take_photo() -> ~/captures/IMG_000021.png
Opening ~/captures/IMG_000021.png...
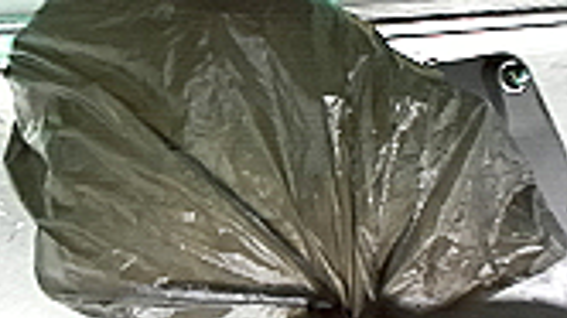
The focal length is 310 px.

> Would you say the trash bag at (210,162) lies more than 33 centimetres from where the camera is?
No.
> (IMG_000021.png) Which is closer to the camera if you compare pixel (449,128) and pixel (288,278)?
Pixel (288,278).
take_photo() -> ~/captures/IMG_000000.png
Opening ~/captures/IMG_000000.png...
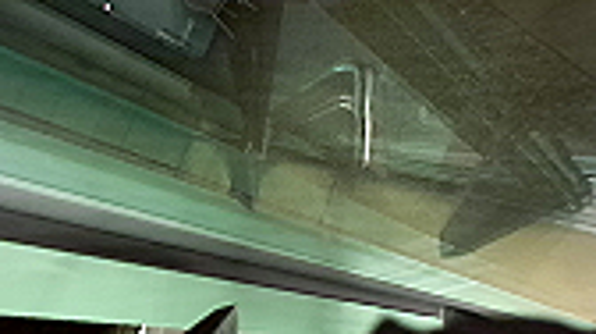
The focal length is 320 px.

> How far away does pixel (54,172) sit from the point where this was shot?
Approx. 15.2 centimetres.
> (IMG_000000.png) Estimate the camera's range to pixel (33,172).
Approx. 14.9 centimetres.
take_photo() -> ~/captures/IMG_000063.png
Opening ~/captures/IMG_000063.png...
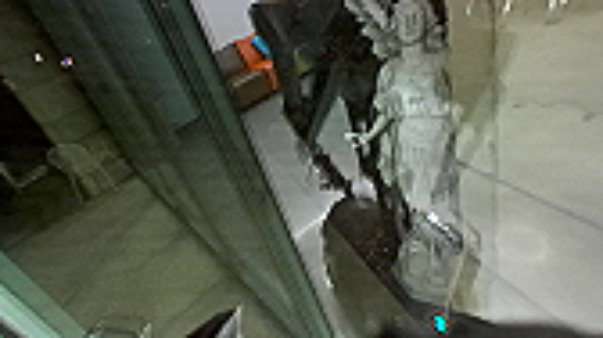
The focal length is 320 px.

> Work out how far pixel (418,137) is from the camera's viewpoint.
Approx. 97.8 centimetres.
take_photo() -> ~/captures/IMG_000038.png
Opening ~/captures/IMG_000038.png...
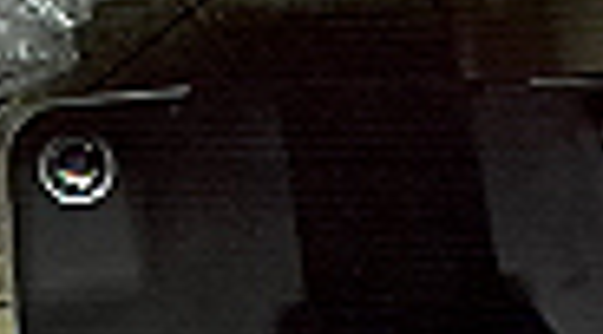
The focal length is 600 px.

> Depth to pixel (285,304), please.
Approx. 45.9 centimetres.
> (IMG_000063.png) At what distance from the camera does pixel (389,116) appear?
Approx. 99.4 centimetres.
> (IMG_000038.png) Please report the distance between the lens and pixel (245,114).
Approx. 48.4 centimetres.
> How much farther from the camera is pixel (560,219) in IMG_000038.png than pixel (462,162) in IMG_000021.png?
42.1 centimetres.
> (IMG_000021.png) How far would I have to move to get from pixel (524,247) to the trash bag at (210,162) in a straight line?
Approx. 15.6 centimetres.
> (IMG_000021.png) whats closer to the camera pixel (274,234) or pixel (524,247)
Pixel (274,234).
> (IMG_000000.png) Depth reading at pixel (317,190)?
Approx. 20.7 centimetres.
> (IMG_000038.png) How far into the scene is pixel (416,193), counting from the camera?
Approx. 54.1 centimetres.
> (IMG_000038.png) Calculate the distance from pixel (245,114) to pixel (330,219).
Approx. 11.7 centimetres.
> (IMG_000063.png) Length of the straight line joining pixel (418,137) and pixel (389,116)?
Approx. 10.8 centimetres.
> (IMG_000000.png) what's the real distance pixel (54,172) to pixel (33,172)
Approx. 0.8 centimetres.
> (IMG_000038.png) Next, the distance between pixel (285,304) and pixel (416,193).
Approx. 16.2 centimetres.
